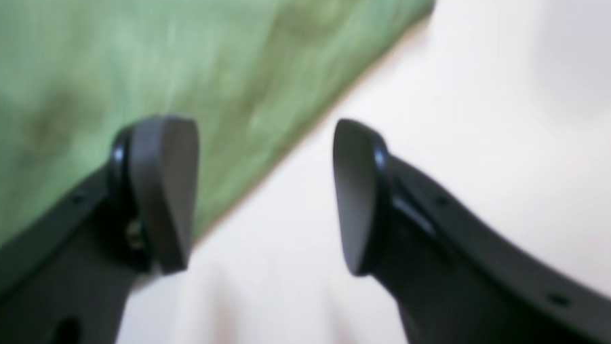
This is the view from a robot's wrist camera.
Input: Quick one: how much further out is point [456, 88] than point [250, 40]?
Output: 0.037 m more distance.
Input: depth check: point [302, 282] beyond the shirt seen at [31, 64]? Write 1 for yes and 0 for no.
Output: 1
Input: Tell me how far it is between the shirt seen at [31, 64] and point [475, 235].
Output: They're about 0.169 m apart.
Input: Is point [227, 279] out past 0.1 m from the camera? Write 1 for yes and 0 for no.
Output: 1
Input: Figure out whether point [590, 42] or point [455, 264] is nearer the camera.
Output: Should be point [455, 264].
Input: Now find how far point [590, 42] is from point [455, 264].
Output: About 0.241 m apart.
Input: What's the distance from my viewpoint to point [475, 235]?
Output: Around 0.070 m.
